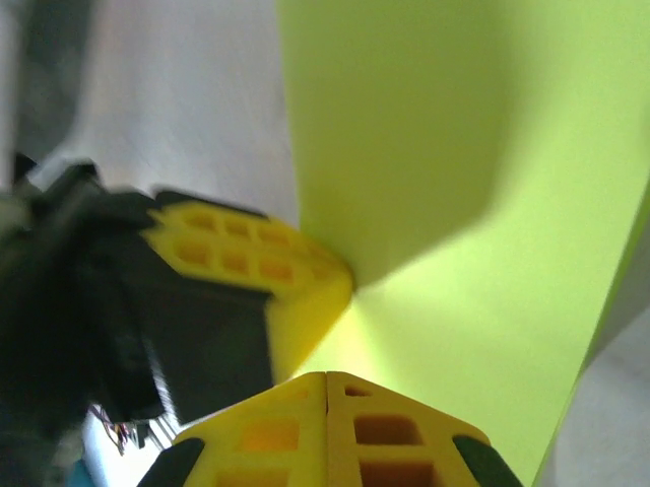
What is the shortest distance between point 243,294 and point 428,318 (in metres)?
0.055

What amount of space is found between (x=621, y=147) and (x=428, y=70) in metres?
0.046

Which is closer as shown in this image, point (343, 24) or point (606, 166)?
point (606, 166)

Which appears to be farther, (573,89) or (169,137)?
(169,137)

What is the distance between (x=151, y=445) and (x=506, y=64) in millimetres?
443

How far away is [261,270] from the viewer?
0.378 feet

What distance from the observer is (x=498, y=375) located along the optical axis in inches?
4.21

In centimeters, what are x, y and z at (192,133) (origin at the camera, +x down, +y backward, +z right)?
(-5.3, -19.0, -6.1)

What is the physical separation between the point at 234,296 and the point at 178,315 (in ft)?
0.048

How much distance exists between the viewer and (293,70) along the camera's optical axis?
0.133 metres

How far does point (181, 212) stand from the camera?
4.84 inches

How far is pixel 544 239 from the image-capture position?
9.0 cm

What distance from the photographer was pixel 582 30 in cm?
7.7

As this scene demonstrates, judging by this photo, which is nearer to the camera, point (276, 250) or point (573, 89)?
point (573, 89)

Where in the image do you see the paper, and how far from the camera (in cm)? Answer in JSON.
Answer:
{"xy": [477, 183], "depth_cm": 9.8}

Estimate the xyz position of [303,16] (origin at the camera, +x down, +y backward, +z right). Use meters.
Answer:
(-0.072, -0.125, -0.005)

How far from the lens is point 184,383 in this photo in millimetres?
112

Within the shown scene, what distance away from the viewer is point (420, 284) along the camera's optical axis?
0.118 m
